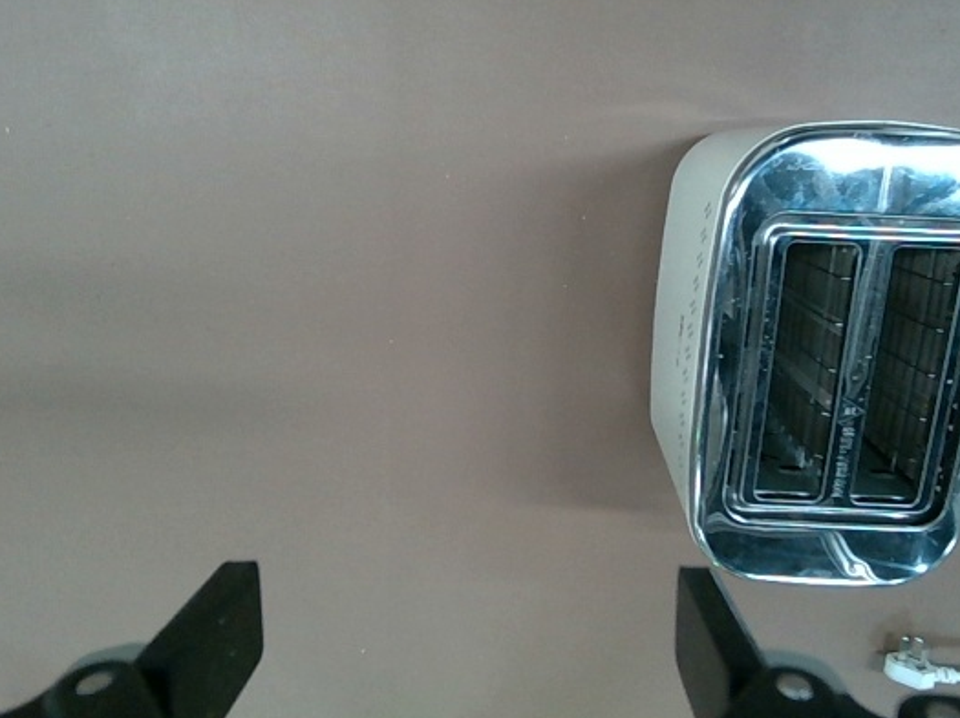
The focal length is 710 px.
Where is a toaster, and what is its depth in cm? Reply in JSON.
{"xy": [843, 258], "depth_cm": 35.8}
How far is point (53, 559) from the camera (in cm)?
60.2
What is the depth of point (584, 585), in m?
0.596
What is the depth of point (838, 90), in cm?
49.4
